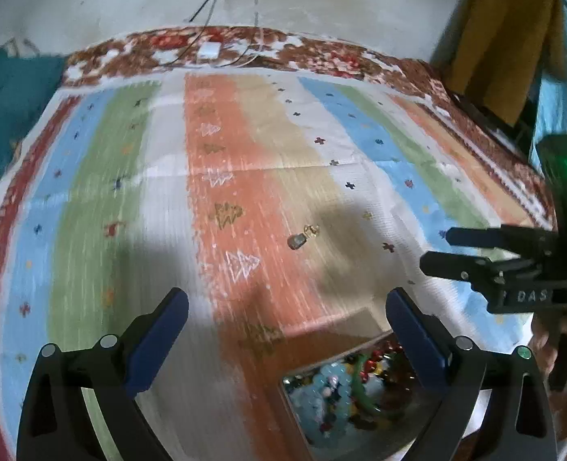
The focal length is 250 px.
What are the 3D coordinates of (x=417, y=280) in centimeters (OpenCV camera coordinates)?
(16.8, 6.4, 27.8)

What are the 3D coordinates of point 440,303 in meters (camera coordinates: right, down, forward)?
(0.198, 0.094, 0.262)

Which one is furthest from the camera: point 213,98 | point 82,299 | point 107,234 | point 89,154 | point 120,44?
point 120,44

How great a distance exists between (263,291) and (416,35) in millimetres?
1407

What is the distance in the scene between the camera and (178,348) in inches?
7.40

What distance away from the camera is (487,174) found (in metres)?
0.571

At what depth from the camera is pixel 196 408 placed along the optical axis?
15.9 centimetres

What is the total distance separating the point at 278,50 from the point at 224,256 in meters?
0.796

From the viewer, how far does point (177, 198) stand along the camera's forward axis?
0.954 feet

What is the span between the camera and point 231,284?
239mm

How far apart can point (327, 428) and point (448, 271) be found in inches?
6.39

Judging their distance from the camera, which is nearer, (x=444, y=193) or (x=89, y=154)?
(x=89, y=154)

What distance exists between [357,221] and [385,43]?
1.123m

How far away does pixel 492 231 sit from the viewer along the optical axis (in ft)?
0.557

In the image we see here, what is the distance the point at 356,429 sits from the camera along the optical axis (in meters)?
0.166

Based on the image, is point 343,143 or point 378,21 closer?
point 343,143

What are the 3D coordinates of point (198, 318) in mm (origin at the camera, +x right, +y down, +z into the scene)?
(-78, 81, 210)

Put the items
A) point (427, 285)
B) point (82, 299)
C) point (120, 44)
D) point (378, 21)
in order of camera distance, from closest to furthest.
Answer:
point (82, 299) < point (427, 285) < point (120, 44) < point (378, 21)

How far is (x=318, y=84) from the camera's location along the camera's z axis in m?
0.628

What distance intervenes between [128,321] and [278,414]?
15.8cm

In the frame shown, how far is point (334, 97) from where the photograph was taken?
592mm

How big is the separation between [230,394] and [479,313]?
33.3 centimetres

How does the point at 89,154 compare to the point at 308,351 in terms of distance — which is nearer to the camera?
the point at 308,351
